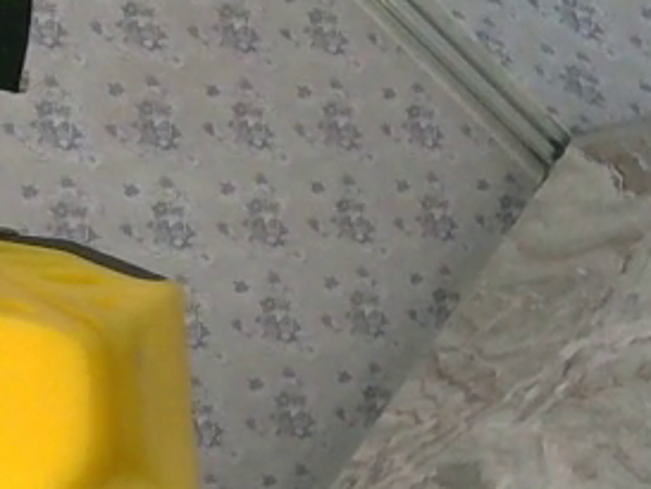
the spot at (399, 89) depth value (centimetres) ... 90.1
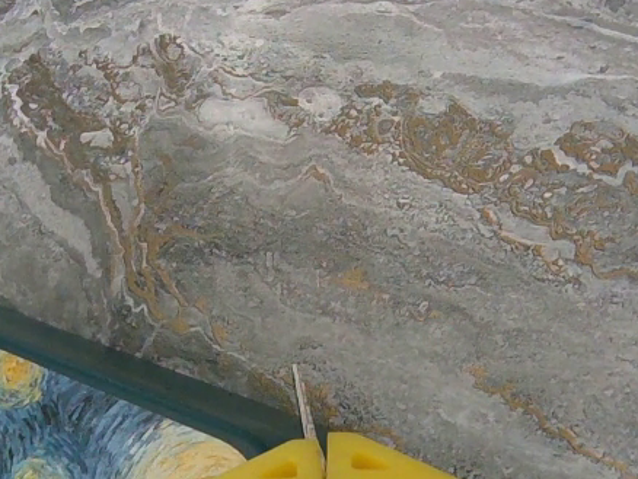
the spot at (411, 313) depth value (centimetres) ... 17.2
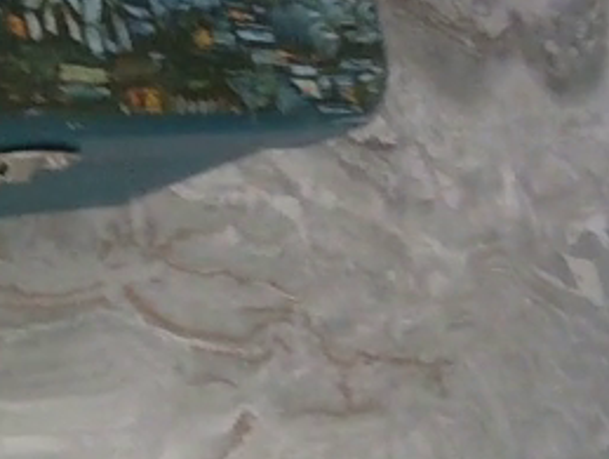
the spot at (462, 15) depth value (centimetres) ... 38.4
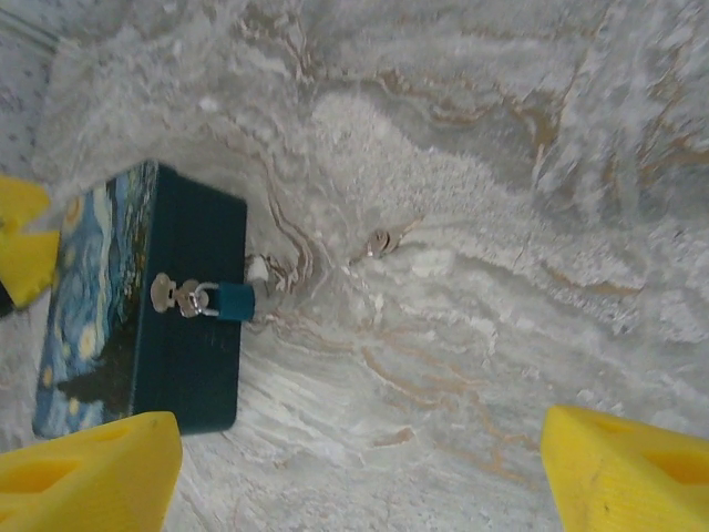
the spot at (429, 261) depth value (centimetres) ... 22.9
